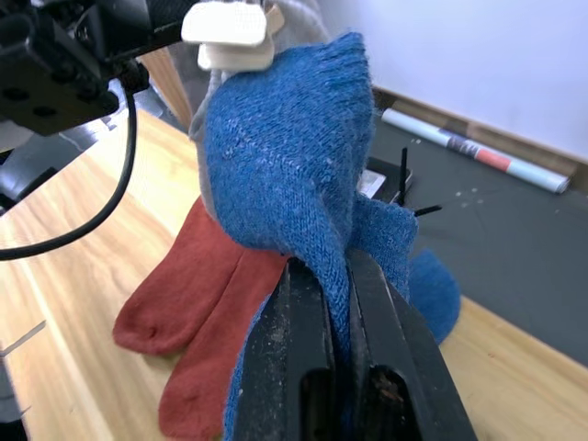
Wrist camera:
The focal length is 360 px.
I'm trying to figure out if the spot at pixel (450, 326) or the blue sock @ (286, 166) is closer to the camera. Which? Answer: the blue sock @ (286, 166)
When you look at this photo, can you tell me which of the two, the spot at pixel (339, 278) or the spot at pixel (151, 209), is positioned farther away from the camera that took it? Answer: the spot at pixel (151, 209)
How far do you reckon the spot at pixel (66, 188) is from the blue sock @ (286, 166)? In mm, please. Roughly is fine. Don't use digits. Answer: four hundred sixty-three millimetres
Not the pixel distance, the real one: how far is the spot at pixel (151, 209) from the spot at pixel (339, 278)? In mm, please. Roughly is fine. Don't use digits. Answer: three hundred forty-seven millimetres
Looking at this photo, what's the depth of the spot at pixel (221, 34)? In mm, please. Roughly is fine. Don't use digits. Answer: ninety-five millimetres
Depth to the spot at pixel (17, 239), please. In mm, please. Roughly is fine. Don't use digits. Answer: four hundred sixteen millimetres
